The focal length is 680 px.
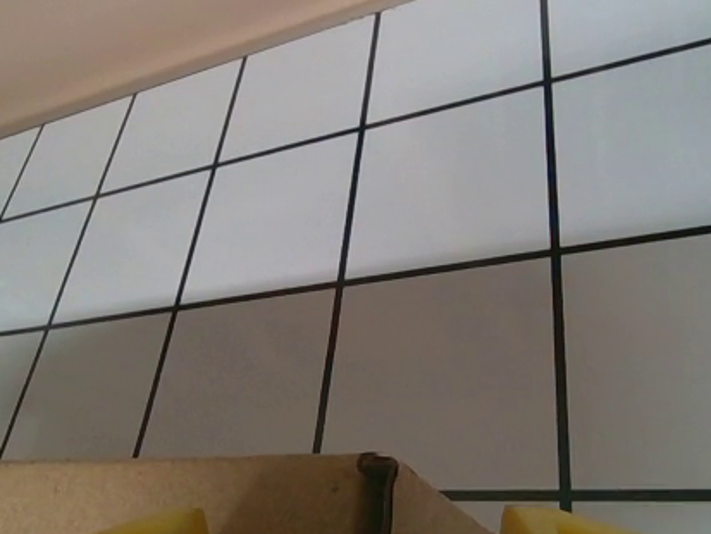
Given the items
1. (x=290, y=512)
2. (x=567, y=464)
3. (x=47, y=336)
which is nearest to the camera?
(x=290, y=512)

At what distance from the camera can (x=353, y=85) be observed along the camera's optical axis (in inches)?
15.79

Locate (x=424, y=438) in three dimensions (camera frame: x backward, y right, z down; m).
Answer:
(-0.263, 0.027, 0.067)

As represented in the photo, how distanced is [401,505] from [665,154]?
24.4cm

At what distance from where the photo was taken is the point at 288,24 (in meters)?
0.470

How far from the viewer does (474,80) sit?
359 mm

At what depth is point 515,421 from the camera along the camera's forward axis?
0.251 metres

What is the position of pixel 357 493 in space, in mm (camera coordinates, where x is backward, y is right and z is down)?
(-89, 0, 30)

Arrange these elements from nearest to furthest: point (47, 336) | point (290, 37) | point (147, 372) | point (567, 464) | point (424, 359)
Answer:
point (567, 464), point (424, 359), point (147, 372), point (47, 336), point (290, 37)

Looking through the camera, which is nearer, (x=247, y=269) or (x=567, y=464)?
(x=567, y=464)

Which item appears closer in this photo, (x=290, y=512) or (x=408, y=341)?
(x=290, y=512)

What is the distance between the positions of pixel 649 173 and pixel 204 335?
220 mm

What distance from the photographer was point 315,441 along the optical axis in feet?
0.929

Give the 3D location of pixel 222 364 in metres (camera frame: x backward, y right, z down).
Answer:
(-0.329, -0.065, 0.048)

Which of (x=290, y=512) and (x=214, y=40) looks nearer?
(x=290, y=512)

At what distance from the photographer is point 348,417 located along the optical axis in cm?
28.3

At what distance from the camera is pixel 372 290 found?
0.313 m

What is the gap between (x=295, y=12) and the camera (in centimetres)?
47.1

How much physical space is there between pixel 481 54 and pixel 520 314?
162 mm

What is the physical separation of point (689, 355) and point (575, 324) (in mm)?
41

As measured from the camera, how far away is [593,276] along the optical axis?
10.63 inches

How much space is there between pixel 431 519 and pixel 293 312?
235 millimetres

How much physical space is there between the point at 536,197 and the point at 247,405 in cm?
16.0
